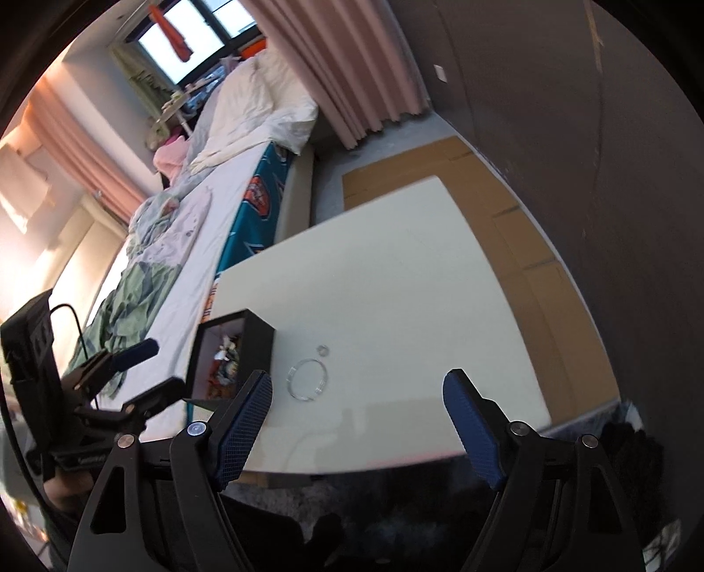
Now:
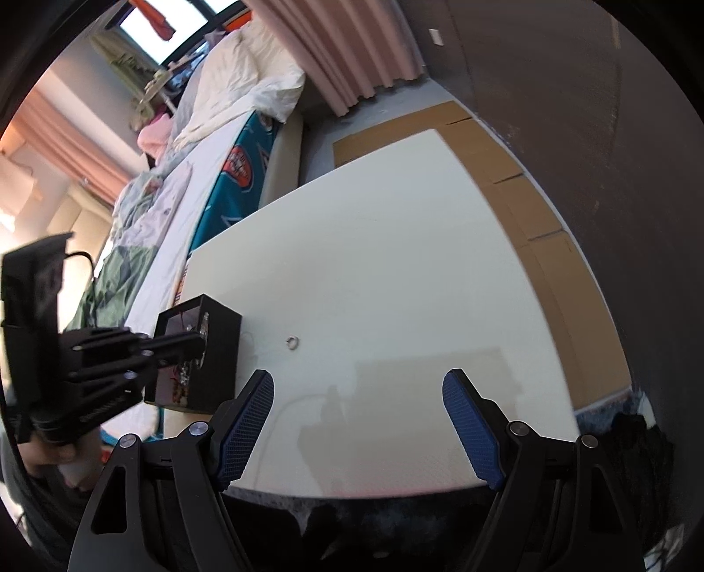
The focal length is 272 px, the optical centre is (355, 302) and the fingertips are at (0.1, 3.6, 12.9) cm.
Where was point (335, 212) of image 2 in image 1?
[357, 249]
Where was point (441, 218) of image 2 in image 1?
[443, 257]
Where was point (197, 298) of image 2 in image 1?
[239, 312]
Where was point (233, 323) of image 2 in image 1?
[268, 335]
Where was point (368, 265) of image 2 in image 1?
[385, 293]
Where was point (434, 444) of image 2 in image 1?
[436, 438]
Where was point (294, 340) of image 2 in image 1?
[324, 349]
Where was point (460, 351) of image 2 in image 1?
[458, 361]
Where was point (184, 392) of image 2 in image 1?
[221, 392]
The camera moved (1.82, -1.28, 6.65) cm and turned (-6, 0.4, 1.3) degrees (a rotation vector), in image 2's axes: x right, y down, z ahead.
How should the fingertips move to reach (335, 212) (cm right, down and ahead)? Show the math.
Match in image 1: (357, 249)
Lens distortion: too large to triangulate
Depth by eye ≈ 29.3 cm
Right of the camera ≈ -2.3 cm
Down from the camera ≈ -10.1 cm
Offset = (right, down, depth) - fingertips = (-2.3, -10.1, 29.3) - (0.1, 3.6, 12.9) = (-2.4, -13.7, 16.4) cm
If I closed now, would that point be between the fingertips? no
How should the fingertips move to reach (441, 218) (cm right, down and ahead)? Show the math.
Match in image 1: (443, 257)
Lens distortion: small
With the camera's turn undone = (443, 257) rotated by (6, -0.4, -1.3) degrees = (442, 225)
Shift in y = 225 - 218 = 7 px, too small to triangulate
Depth by eye ≈ 22.7 cm
Right of the camera ≈ 7.6 cm
Down from the camera ≈ -7.5 cm
Offset = (right, down, depth) - fingertips = (7.6, -7.5, 22.7) - (0.1, 3.6, 12.9) = (7.5, -11.1, 9.8) cm
If I closed now, would that point be between the fingertips? no
